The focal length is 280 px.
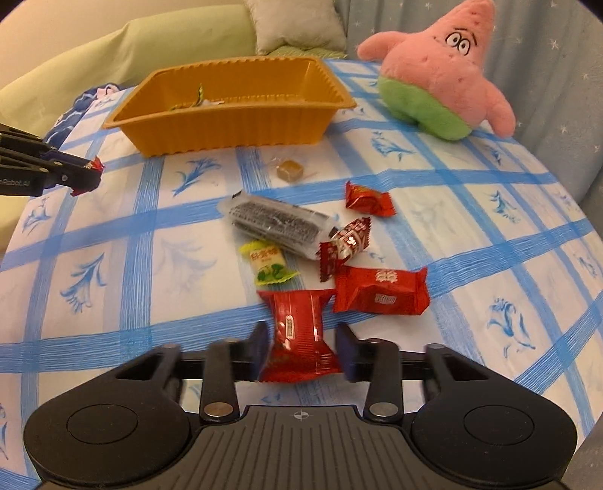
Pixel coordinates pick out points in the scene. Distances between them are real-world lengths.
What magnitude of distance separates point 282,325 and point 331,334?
0.170 feet

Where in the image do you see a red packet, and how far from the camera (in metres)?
(298, 332), 0.134 metres

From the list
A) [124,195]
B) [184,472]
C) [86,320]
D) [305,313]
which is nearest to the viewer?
[184,472]

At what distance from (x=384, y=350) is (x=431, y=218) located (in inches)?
7.76

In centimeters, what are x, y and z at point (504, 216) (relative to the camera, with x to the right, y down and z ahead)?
(23.6, -5.2, 26.2)

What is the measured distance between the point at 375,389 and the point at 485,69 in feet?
2.499

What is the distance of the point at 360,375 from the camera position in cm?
9.0

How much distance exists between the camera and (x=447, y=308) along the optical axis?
7.51 inches

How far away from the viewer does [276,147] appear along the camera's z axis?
301mm

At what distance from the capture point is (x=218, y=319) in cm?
17.9

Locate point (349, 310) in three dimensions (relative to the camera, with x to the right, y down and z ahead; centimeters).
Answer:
(3.3, 3.4, 18.9)

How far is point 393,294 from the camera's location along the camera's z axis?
168mm

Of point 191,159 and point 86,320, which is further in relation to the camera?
point 191,159

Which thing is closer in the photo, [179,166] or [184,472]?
[184,472]

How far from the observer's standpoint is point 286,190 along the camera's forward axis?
25.9 centimetres

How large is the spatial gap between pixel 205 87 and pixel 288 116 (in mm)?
212

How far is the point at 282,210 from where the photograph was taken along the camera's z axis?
0.674ft

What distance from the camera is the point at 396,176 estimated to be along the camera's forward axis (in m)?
0.278
